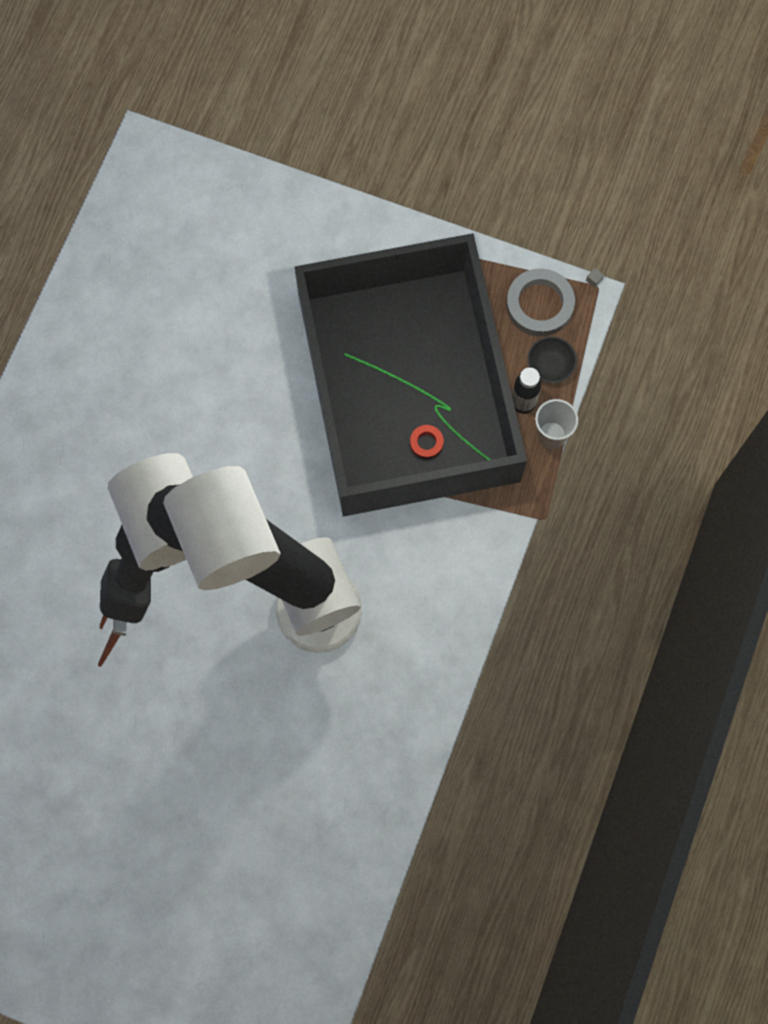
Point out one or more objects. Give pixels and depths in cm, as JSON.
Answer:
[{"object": "bowl", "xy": [552, 359], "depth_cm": 265.7}]

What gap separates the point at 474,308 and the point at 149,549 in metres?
0.922

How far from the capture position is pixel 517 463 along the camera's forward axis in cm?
249.2

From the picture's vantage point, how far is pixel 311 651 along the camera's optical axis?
2.522 meters

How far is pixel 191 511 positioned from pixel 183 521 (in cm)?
1.8

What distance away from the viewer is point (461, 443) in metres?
2.620

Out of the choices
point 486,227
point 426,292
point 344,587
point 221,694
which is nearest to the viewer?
point 344,587

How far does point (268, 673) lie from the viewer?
2524mm

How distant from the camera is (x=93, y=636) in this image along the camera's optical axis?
254.1 centimetres

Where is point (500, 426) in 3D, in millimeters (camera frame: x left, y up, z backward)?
(-194, 142, -2622)

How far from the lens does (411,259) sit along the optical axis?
261.2 centimetres

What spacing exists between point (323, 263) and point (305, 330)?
0.441 ft

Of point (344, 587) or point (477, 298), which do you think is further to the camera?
point (477, 298)

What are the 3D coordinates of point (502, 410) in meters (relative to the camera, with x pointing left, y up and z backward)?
(-0.193, 0.165, -2.561)

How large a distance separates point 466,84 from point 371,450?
1.476 metres

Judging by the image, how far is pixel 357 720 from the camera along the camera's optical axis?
8.216ft

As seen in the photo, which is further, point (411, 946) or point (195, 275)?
point (411, 946)

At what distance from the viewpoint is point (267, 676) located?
252.3 cm
